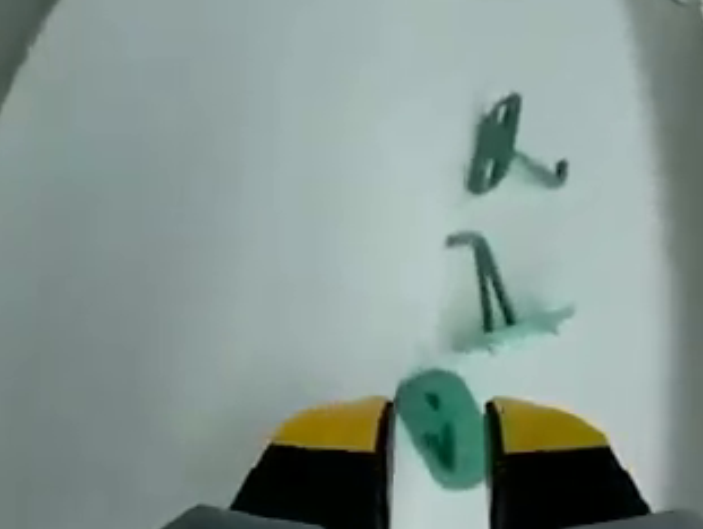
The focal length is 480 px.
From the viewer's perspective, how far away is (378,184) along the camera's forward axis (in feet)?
0.568

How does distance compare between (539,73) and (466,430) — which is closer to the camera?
(466,430)

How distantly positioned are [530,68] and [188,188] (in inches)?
6.29

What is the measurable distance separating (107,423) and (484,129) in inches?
7.02

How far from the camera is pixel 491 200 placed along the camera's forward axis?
0.591 feet

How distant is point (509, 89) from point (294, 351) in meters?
0.143

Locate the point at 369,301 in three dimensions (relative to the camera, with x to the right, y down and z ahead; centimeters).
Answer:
(0.6, 1.3, 16.3)

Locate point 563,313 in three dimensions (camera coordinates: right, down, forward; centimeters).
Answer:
(7.5, 1.9, 15.9)

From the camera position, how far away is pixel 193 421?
5.70 inches

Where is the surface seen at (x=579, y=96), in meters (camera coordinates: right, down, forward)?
(0.109, -0.080, 0.201)

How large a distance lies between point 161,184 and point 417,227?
9.3 cm

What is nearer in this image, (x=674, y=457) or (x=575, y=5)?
(x=674, y=457)

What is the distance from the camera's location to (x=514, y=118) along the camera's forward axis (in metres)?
0.165

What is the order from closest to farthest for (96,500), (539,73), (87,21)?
(96,500), (87,21), (539,73)

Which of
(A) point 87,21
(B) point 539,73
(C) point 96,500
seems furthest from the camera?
(B) point 539,73

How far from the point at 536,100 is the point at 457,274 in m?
0.093

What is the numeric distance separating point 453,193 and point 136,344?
0.416 ft

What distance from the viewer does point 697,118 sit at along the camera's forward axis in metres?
0.217

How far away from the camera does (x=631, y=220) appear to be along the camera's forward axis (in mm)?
191

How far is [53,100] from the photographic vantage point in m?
0.155

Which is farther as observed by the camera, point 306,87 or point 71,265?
point 306,87

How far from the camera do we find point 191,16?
173 millimetres

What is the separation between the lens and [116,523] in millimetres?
131
